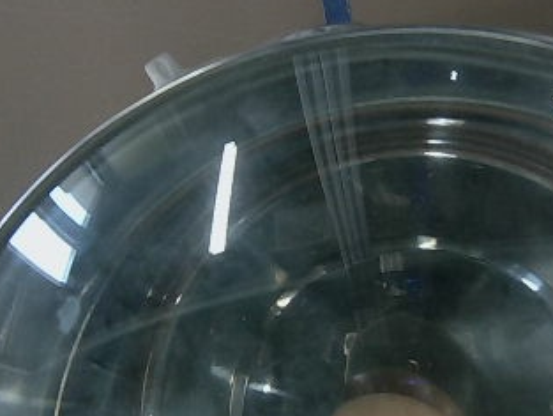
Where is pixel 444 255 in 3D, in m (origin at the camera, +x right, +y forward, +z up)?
(0.058, 0.279, -0.016)

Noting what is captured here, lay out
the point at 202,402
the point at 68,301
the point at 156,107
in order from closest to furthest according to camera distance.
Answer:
the point at 156,107 → the point at 68,301 → the point at 202,402

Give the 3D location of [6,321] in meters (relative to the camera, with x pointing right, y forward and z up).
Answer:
(-0.068, 0.213, -0.029)

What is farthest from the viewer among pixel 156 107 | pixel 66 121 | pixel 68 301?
pixel 66 121

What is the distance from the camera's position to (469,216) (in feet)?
0.872

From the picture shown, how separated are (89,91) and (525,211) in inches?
7.23

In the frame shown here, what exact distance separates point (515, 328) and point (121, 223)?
14.0 centimetres

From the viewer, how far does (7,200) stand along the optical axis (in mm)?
349

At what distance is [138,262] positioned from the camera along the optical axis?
243 mm

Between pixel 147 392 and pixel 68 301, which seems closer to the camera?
pixel 68 301

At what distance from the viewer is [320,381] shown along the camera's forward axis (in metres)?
0.290

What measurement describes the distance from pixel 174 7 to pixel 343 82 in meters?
0.145

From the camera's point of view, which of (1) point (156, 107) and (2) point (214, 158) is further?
(2) point (214, 158)

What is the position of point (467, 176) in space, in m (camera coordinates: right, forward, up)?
(0.060, 0.253, 0.010)

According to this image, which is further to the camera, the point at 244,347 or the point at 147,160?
the point at 244,347

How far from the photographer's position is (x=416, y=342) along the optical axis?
0.939ft

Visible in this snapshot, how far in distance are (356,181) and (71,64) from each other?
147mm

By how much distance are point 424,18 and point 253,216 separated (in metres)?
0.119

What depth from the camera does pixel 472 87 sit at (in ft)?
0.686

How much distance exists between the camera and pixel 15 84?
34.8 cm

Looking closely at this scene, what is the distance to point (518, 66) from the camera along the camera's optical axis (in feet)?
0.646

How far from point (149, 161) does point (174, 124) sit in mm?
13

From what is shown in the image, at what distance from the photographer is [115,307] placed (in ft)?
0.803
